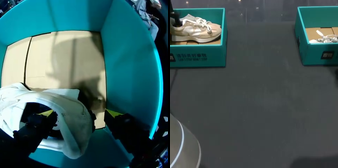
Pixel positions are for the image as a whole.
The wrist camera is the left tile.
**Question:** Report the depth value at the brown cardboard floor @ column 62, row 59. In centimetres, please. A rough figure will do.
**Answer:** 16 centimetres

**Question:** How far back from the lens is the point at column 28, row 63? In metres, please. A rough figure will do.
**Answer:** 0.15 metres

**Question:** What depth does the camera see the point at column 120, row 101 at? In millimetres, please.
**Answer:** 112 millimetres

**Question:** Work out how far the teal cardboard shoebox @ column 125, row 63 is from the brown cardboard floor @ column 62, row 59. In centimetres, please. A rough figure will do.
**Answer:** 13 centimetres

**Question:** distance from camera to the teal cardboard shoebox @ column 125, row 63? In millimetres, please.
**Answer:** 95 millimetres

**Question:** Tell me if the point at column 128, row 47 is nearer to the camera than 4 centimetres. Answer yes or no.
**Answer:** no

